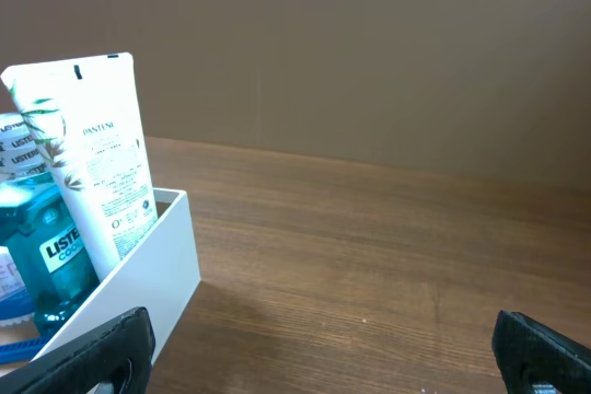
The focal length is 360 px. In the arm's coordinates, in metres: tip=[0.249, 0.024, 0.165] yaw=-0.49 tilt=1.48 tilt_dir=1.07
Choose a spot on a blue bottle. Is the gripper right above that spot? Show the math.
Blue bottle: at (31, 226)
Going straight down, the gripper lands: below the image
Error right in the image ≈ -0.189 m
Error up in the image ≈ 0.120 m
Image right, in the arm's axes = (cos(yaw), sin(yaw)) = (cos(-0.49), sin(-0.49)) = (0.882, -0.471)
Image up, in the arm's axes = (-sin(yaw), cos(yaw)) = (0.471, 0.882)
Move = error right × image right + error up × image up = -0.189 × (0.882, -0.471) + 0.120 × (0.471, 0.882) = (-0.110, 0.195) m
Goal = tip + move = (0.249, 0.024) + (-0.110, 0.195) = (0.139, 0.219) m
Length of the move = √((-0.110)² + 0.195²) = 0.224 m
Lined up (within 0.02 m)? 0.224 ≥ 0.02, so no
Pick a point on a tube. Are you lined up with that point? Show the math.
Tube: at (74, 94)
Going straight down, the gripper lands: below the image
Error right in the image ≈ -0.155 m
Error up in the image ≈ 0.145 m
Image right, in the arm's axes = (cos(yaw), sin(yaw)) = (cos(-0.49), sin(-0.49)) = (0.882, -0.471)
Image up, in the arm's axes = (-sin(yaw), cos(yaw)) = (0.471, 0.882)
Move = error right × image right + error up × image up = -0.155 × (0.882, -0.471) + 0.145 × (0.471, 0.882) = (-0.068, 0.201) m
Goal = tip + move = (0.249, 0.024) + (-0.068, 0.201) = (0.181, 0.225) m
Length of the move = √((-0.068)² + 0.201²) = 0.212 m
Lined up (within 0.02 m)? 0.212 ≥ 0.02, so no
